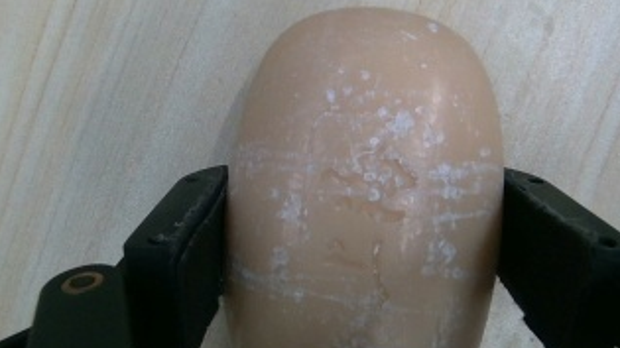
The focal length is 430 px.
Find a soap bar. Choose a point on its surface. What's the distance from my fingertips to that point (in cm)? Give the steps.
Where the fingertips would meet: at (357, 197), depth ≈ 11.4 cm
Soap bar: at (365, 175), depth ≈ 7.3 cm
Ahead = object depth - fingertip depth = 7.3 - 11.4 = -4.1 cm
Right of the fingertips ≈ -0.2 cm
Down from the fingertips ≈ -0.6 cm
Distance = sqrt(ahead^2 + right^2 + down^2) = sqrt((-4.1)^2 + (-0.2)^2 + (-0.6)^2) = 4.1 cm
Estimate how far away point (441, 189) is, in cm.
7.4
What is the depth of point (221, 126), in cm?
10.9
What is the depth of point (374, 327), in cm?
7.0
